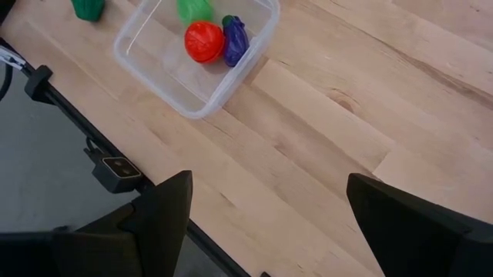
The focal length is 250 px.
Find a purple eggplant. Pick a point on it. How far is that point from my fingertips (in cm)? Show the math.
Where the fingertips would meet: at (269, 182), depth: about 10.9 cm
Purple eggplant: at (236, 45), depth: about 31.7 cm
Ahead = object depth - fingertip depth = 31.7 - 10.9 = 20.8 cm
Right of the fingertips: about -2.1 cm
Down from the fingertips: about -14.0 cm
Total distance = sqrt(ahead^2 + right^2 + down^2) = sqrt(20.8^2 + (-2.1)^2 + (-14.0)^2) = 25.2 cm
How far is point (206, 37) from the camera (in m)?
0.318
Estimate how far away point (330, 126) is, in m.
0.311
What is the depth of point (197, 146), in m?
0.354
